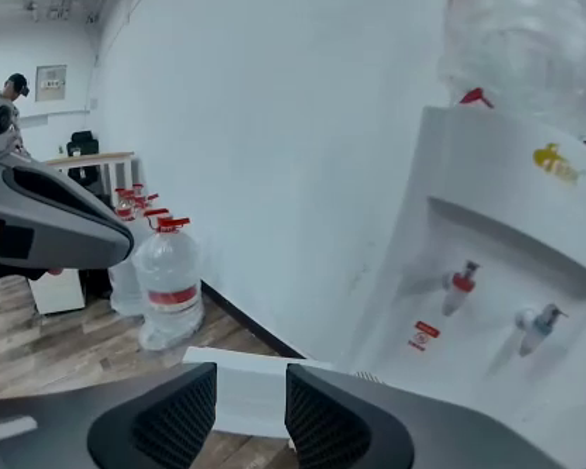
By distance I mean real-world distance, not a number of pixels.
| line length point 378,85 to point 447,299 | 46.5 cm |
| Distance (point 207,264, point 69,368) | 76.4 cm |
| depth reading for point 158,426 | 4.8 cm |
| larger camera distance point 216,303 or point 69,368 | point 216,303 |
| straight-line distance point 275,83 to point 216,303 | 96.9 cm |
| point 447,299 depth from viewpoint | 23.7 cm |
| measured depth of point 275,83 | 59.0 cm |
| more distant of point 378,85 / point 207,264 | point 207,264 |
